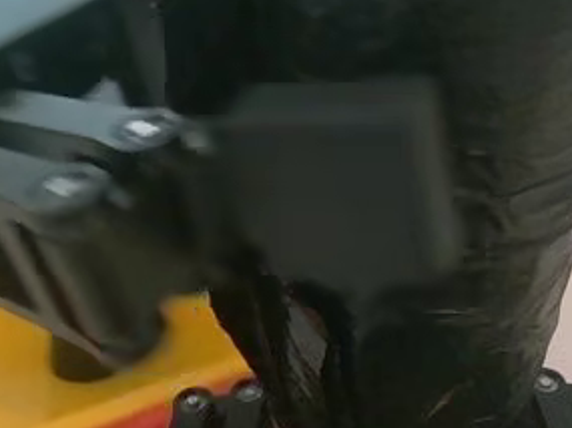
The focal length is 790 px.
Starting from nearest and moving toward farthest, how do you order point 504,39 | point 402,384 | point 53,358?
point 504,39 < point 402,384 < point 53,358

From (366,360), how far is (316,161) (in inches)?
1.31

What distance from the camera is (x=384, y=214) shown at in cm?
8.4

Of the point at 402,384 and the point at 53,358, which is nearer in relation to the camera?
the point at 402,384

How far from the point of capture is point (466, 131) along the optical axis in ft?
0.27

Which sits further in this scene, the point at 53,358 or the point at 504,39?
the point at 53,358

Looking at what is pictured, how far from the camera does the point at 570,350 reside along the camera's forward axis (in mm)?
310

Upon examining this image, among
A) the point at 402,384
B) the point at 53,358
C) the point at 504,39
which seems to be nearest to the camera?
the point at 504,39

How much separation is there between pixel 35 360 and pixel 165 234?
382mm

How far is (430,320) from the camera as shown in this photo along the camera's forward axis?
0.10 m

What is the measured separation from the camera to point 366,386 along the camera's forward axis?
109mm

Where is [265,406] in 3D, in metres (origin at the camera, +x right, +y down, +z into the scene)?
(-0.003, 0.035, 0.145)

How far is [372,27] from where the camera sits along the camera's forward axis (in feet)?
0.25

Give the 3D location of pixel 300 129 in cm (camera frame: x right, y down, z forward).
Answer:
(0.2, -0.9, 8.3)

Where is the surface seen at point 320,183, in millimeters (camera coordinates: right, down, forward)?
(4, -3, 85)

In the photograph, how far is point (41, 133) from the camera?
4.13 inches

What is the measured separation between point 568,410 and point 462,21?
9.1 cm

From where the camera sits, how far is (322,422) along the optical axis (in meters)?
0.12

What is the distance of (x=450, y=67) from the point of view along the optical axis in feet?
0.25

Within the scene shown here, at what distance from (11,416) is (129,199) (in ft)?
1.18

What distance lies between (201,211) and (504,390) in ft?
0.18
